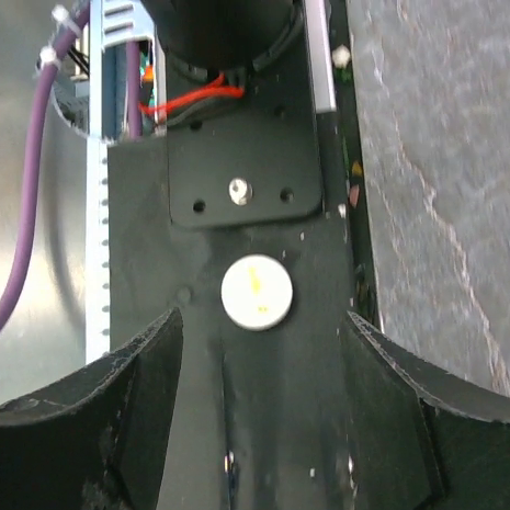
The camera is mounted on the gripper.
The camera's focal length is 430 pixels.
<question>How far are the fingers' ends from the white cap at (258, 287)? Answer in centimetres.</question>
<answer>3.8 centimetres</answer>
